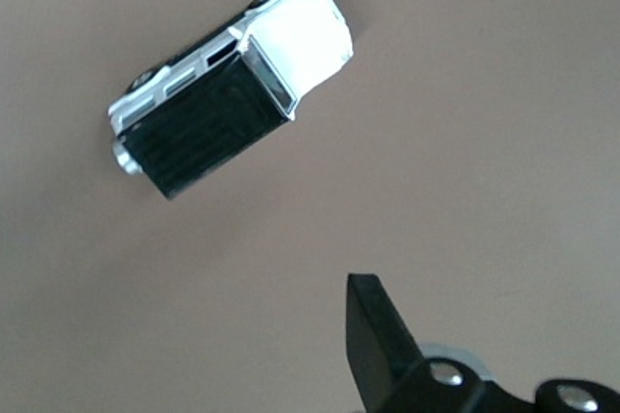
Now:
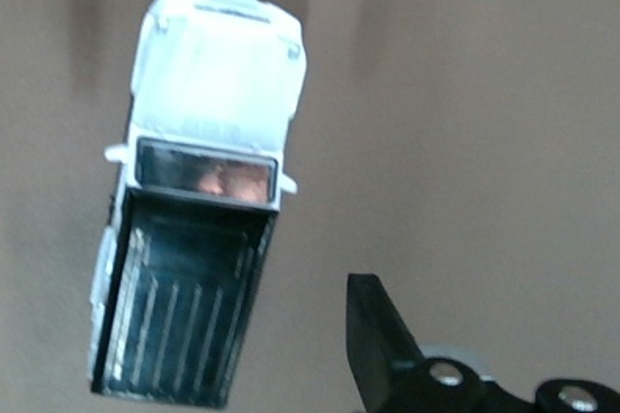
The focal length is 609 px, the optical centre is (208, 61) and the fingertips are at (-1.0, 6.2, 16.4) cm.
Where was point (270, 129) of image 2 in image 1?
[301, 85]
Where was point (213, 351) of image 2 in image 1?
[194, 164]
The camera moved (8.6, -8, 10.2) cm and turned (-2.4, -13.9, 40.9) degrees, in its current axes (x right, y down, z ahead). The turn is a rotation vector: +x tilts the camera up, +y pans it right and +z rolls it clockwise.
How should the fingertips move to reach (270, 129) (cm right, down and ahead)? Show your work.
In image 1: (301, 85)
Lens distortion: small
Corrected for the turn = (301, 85) rotated by (2.4, 13.9, -40.9) degrees = (432, -62)
Disparity in y = -62 - 129 = -191 px
Pixels from centre = -62 - 61 = -123 px
Depth = (focal length * move down - pixels from centre * move ahead) / disparity = (609 * (-8) - (-123) * 10.2) / (-191) = (-4872 - (-1254.6)) / (-191) = -3617.4 / (-191) = 18.9 cm
Right of the camera = (x - centre x) * depth / focal length = (270 - 208) * 18.9 / 609 = 1.9 cm
Down from the camera = (y - centre y) * depth / focal length = (129 - 61) * 18.9 / 609 = 2.1 cm
From the fingertips = (right, down, depth) - fingertips = (1.9, 2.1, 18.9) - (-1.0, 6.2, 16.4) = (2.9, -4.1, 2.5) cm
Between the fingers? no
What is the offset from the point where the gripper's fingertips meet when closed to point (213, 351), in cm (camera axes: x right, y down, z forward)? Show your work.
In image 1: (194, 164)
Lens distortion: small
Corrected for the turn = (194, 164) rotated by (2.4, 13.9, -40.9) degrees = (396, 75)
Disparity in y = 75 - 351 = -276 px
Pixels from centre = 75 - 61 = 14 px
Depth = (focal length * move down - pixels from centre * move ahead) / disparity = (609 * (-8) - 14 * 10.2) / (-276) = (-4872 - 142.8) / (-276) = -5014.8 / (-276) = 18.2 cm
Right of the camera = (x - centre x) * depth / focal length = (213 - 208) * 18.2 / 609 = 0.1 cm
Down from the camera = (y - centre y) * depth / focal length = (351 - 61) * 18.2 / 609 = 8.7 cm
From the fingertips = (right, down, depth) - fingertips = (0.1, 8.7, 18.2) - (-1.0, 6.2, 16.4) = (1.1, 2.5, 1.8) cm
Between the fingers? no
